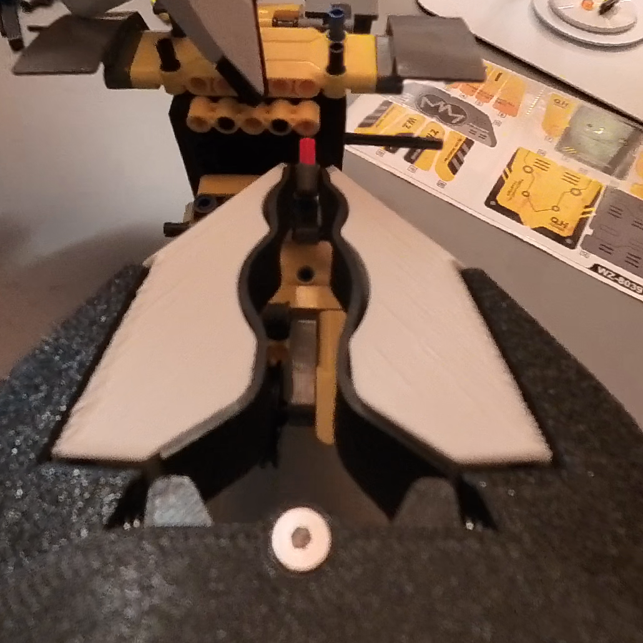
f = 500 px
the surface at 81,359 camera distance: 3.1in
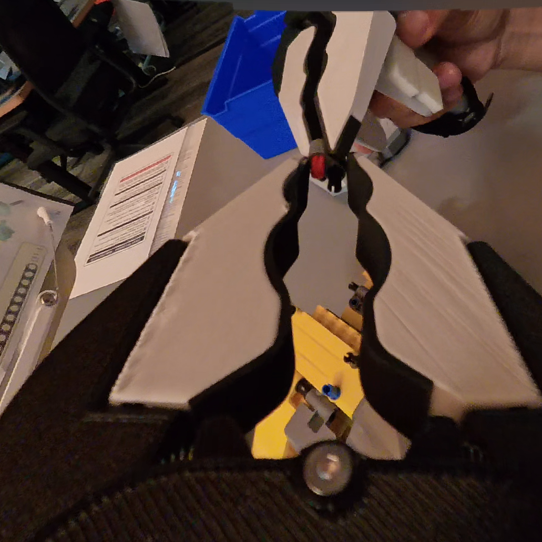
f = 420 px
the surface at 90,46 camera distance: 82.6in
